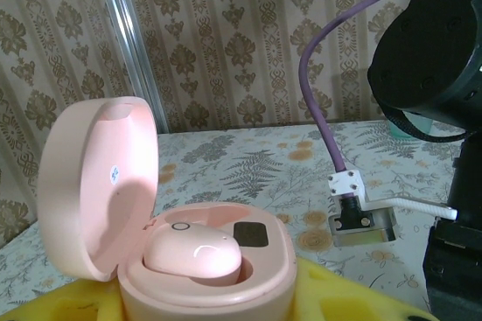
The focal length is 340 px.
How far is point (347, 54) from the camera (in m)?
0.643
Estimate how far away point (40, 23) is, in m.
0.608
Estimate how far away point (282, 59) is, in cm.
69.6
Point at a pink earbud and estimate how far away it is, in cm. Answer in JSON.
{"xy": [185, 249], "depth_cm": 7.0}
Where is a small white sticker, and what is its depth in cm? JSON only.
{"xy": [113, 169], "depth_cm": 8.9}
